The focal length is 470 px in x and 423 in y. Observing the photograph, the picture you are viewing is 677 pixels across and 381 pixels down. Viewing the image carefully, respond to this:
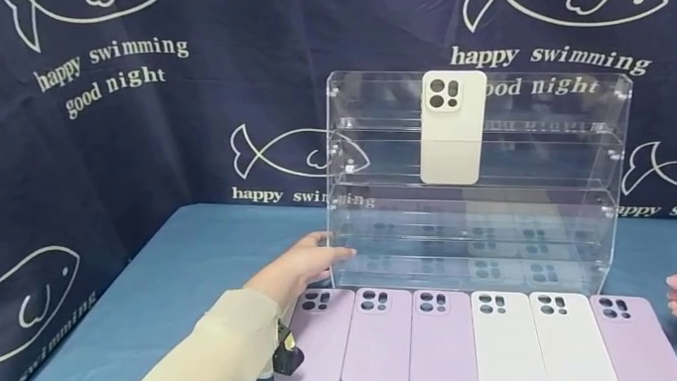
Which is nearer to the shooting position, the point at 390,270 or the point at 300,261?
the point at 300,261

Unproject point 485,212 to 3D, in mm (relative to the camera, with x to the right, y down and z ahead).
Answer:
(242, 39, 745)

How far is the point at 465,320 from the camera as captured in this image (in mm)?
561

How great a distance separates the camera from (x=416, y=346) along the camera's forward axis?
0.537 m

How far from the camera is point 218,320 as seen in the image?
17.31 inches

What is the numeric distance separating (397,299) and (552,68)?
0.406m

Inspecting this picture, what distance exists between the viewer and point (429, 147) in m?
0.580

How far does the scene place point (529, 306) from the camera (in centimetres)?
57.0

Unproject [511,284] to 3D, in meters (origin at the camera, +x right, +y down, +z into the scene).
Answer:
(0.235, 0.141, 0.607)

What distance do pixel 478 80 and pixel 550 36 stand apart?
143 millimetres

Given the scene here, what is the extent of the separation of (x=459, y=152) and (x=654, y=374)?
35.5cm

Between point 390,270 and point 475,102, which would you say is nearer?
point 475,102

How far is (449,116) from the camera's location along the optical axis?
0.558 metres

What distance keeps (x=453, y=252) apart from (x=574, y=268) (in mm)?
170

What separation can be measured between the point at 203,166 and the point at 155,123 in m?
0.106

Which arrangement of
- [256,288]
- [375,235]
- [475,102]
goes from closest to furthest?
[256,288], [475,102], [375,235]

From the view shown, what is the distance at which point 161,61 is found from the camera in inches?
29.13

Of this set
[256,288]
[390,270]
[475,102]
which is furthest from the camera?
[390,270]

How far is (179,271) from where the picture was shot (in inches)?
28.44

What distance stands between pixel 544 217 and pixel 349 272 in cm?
33.0

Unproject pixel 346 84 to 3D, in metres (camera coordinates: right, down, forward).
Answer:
(0.017, -0.219, 0.880)

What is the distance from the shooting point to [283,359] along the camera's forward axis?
0.487 meters

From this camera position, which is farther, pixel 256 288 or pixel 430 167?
pixel 430 167
